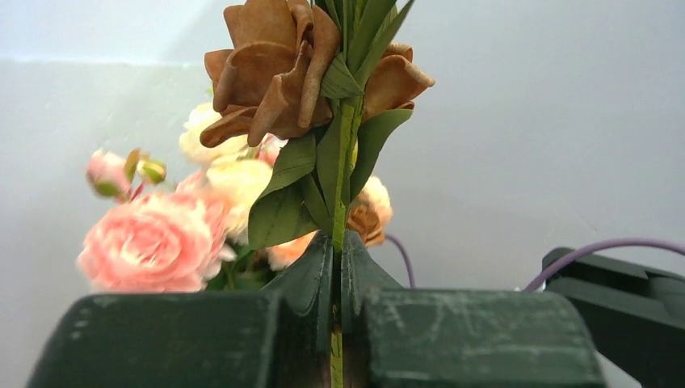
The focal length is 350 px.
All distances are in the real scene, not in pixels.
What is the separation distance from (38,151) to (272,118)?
52.2 centimetres

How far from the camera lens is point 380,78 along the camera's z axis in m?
0.12

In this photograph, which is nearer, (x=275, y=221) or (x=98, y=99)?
(x=275, y=221)

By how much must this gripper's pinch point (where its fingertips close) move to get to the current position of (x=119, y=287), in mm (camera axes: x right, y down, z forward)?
(-139, 41, 71)

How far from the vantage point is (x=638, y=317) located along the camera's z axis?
0.797 ft

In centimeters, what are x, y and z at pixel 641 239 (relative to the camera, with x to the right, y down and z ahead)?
(42.9, 6.4, 49.4)

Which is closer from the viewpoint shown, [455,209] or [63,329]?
[63,329]

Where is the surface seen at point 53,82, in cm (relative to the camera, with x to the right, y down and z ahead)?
(-38.7, -15.0, 46.3)

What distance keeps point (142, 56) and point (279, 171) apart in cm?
55.1

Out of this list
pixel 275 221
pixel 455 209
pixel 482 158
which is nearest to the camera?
pixel 275 221

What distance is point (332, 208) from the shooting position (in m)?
0.12

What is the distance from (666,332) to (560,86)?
0.43 meters

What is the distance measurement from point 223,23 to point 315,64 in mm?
638

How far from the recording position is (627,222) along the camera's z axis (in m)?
0.54

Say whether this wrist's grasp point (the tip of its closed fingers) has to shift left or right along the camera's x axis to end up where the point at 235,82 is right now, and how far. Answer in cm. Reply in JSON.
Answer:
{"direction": "left", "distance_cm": 3.1}

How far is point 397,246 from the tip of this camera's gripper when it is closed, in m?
0.67

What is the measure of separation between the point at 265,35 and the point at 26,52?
20.43 inches

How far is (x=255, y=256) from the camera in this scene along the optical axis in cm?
32.7

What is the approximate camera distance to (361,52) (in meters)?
0.10

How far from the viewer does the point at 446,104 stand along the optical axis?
2.169 feet

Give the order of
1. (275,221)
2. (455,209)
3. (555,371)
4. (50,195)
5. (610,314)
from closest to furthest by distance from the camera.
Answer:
(555,371), (275,221), (610,314), (50,195), (455,209)

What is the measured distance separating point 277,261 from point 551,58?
1.747 feet

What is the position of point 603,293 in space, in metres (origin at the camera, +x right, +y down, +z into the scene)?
(0.205, 0.077, 0.270)

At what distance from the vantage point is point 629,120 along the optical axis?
0.51 metres

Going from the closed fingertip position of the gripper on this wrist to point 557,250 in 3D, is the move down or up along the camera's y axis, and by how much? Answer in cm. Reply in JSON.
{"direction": "down", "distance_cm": 3.7}

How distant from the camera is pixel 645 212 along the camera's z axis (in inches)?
20.53

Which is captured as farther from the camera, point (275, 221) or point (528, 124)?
point (528, 124)
